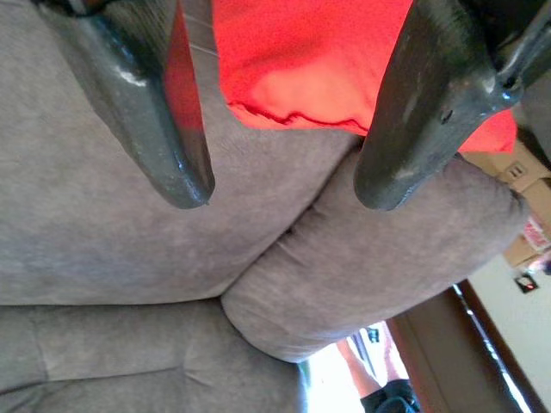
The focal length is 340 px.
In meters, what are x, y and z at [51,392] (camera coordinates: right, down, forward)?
(-0.380, 0.314, 0.563)

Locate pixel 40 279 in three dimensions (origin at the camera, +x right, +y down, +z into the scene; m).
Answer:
(-0.346, 0.107, 0.490)

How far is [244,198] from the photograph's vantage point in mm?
441

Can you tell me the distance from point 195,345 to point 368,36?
0.631 m

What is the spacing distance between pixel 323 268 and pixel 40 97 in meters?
0.396

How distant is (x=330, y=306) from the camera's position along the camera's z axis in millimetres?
555

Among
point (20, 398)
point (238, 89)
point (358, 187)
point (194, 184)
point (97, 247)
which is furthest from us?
point (20, 398)

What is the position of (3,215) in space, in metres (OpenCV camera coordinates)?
(-0.302, 0.011, 0.368)

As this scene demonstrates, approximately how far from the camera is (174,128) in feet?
0.207

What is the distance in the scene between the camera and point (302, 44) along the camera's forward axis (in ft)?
0.782

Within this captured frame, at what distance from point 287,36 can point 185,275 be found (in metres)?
0.441

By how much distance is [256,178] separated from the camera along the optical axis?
42.2 cm

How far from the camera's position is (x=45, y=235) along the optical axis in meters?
0.407

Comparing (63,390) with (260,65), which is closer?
(260,65)

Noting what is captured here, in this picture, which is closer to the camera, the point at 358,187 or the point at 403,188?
the point at 403,188

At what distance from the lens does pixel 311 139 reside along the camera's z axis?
0.414 meters

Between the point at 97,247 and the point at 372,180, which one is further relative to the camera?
the point at 97,247

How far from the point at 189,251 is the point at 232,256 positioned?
0.258 feet

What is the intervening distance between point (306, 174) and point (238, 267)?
9.69 inches

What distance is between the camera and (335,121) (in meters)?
0.264

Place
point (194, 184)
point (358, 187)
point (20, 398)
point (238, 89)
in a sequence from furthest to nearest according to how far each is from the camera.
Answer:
point (20, 398) → point (238, 89) → point (358, 187) → point (194, 184)

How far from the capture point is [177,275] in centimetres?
56.8

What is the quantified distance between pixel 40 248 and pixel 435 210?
1.611 feet
